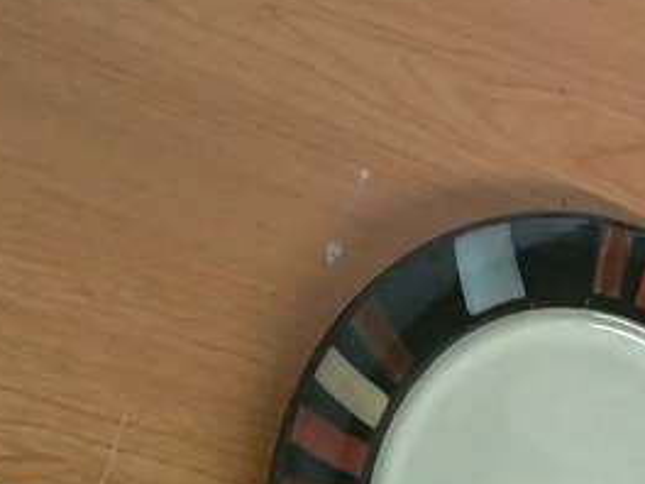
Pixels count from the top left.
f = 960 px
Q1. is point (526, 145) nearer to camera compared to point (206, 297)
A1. no

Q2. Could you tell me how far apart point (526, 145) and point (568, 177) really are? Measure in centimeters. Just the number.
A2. 2.1

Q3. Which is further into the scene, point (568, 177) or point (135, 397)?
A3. point (568, 177)

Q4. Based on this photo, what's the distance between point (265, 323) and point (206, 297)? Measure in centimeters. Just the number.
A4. 2.1

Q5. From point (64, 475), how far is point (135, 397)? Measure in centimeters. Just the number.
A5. 2.9

